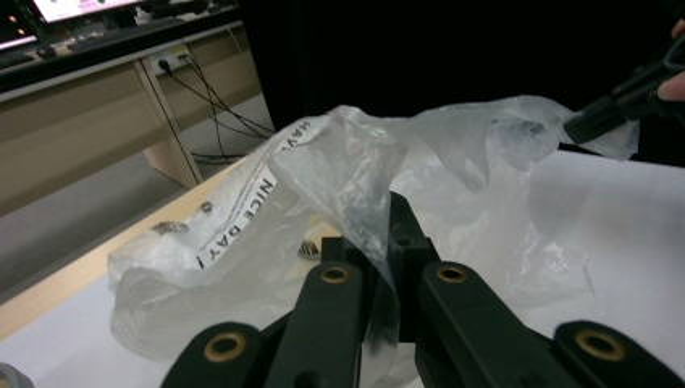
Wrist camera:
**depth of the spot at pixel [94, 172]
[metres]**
Looks like 1.423 metres.

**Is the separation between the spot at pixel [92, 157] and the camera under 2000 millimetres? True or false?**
True

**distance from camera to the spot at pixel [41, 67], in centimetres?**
The spot at pixel [41, 67] sits about 86.6 centimetres away.

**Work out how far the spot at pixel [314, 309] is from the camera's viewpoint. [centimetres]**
6.3 centimetres or so.

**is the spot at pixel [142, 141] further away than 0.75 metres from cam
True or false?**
True

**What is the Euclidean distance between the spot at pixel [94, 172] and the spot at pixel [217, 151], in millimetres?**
Close to 732 millimetres.

